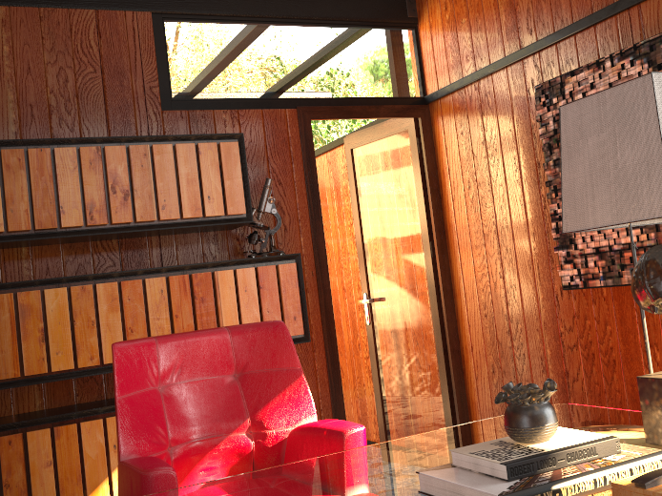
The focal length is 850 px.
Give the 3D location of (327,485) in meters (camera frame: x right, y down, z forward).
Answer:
(-0.01, 0.49, 1.77)

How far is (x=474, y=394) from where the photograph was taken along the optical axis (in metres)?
4.26

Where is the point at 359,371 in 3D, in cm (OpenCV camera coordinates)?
(18, 80, 549)

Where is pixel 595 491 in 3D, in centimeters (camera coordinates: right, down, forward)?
(45, 42, 143)

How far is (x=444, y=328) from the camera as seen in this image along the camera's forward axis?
4406 mm

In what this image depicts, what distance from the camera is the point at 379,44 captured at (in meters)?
4.35

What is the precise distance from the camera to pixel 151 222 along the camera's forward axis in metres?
3.49

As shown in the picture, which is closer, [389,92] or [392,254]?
[389,92]

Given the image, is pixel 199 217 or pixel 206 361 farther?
pixel 199 217

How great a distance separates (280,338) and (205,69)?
173 cm

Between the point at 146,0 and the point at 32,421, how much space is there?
1884mm

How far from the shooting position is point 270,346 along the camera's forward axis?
273 cm

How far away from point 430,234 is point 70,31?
6.54 ft

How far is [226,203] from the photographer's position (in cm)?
359

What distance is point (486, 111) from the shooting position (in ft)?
12.9

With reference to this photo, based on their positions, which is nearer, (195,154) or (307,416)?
(307,416)

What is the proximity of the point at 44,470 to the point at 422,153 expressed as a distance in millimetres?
2366

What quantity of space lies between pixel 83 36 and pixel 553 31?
2.02 meters

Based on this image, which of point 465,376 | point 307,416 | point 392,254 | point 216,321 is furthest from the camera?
point 392,254

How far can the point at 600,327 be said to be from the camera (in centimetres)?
336

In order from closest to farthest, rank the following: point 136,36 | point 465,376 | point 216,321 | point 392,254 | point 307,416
1. point 307,416
2. point 216,321
3. point 136,36
4. point 465,376
5. point 392,254

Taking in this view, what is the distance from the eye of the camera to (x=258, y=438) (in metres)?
2.68

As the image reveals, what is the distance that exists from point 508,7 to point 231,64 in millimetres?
1319
